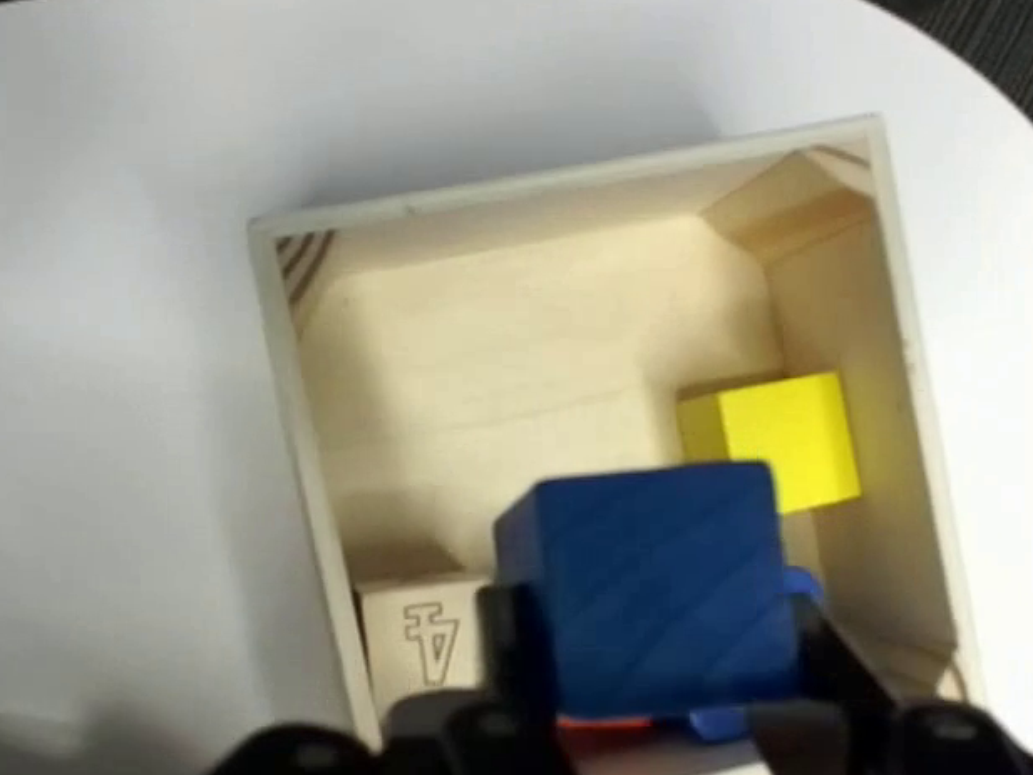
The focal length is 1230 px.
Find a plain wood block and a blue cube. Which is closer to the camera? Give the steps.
Plain wood block: at (419, 623), depth ≈ 27.2 cm
Blue cube: at (635, 548), depth ≈ 15.3 cm
Depths: 15.3 < 27.2
Answer: blue cube
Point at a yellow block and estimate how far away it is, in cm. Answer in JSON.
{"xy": [769, 422], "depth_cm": 28.5}
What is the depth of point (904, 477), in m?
0.27
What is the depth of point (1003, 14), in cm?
111.3
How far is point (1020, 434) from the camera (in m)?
0.33
